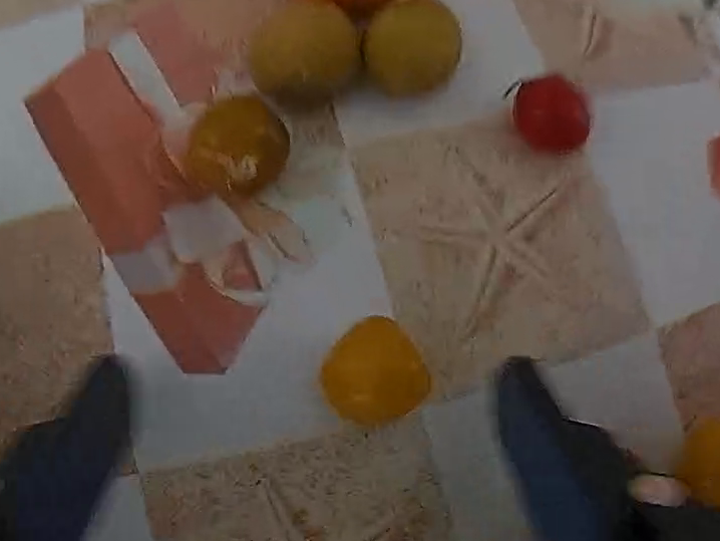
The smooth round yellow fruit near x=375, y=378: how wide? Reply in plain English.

A gripper closing on the smooth round yellow fruit near x=375, y=378 needs an opening of about 2.1 cm.

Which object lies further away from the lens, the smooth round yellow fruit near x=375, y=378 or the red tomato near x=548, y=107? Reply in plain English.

In this photo, of the smooth round yellow fruit near x=375, y=378 and the red tomato near x=548, y=107, the more distant one is the red tomato.

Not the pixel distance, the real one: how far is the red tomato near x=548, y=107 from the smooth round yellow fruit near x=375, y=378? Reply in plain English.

The smooth round yellow fruit near x=375, y=378 lies at a distance from the red tomato near x=548, y=107 of about 7.9 cm.

